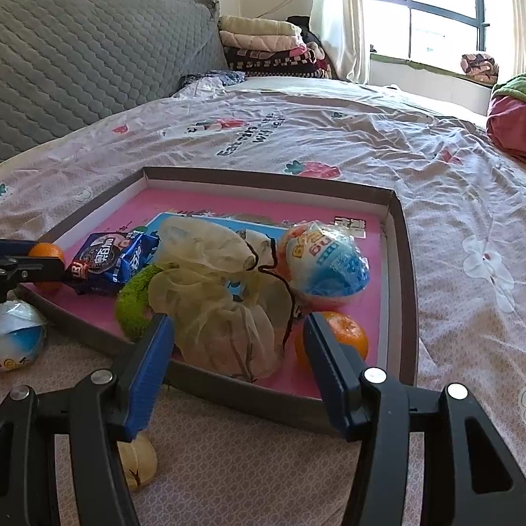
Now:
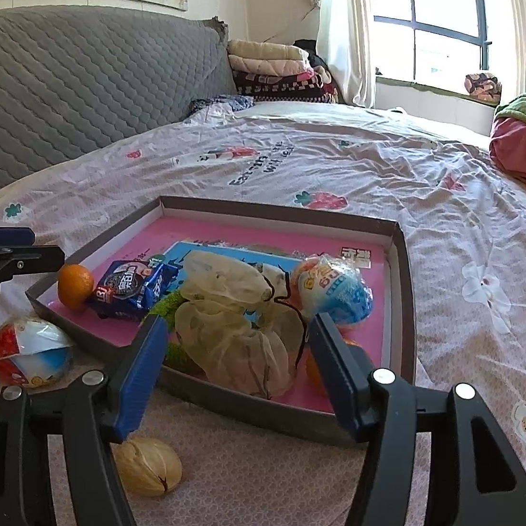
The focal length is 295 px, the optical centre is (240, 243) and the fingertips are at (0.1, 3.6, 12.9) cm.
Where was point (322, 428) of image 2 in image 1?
[312, 416]
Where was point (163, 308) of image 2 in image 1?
[140, 281]
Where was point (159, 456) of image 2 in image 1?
[131, 447]
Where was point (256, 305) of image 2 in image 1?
[238, 275]
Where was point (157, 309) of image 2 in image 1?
[133, 282]
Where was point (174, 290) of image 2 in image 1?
[153, 262]
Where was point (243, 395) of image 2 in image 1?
[225, 378]
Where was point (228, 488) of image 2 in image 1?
[209, 483]
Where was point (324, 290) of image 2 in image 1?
[315, 258]
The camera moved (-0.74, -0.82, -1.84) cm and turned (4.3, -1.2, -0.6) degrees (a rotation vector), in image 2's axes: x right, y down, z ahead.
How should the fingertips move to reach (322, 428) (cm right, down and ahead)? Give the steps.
Same point in image 1: (312, 416)
Lens distortion: too large to triangulate
Depth by eye: about 12.3 cm
Right of the camera: about 4.1 cm
Down from the camera: about 9.3 cm
From the fingertips = (right, down, depth) - fingertips = (4.1, 9.3, 12.3) - (0.1, 3.6, 12.9) = (4.0, 5.7, -0.6) cm
If I closed now, would that point be between the fingertips? no
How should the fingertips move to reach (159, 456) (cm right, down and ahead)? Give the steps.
Same point in image 1: (131, 447)
Lens distortion: too large to triangulate
Depth by eye: about 11.0 cm
Right of the camera: about -3.9 cm
Down from the camera: about 10.2 cm
From the fingertips = (right, down, depth) - fingertips = (-3.9, 10.2, 11.0) - (0.1, 3.6, 12.9) = (-4.0, 6.6, -1.9) cm
If I closed now, would that point be between the fingertips? no
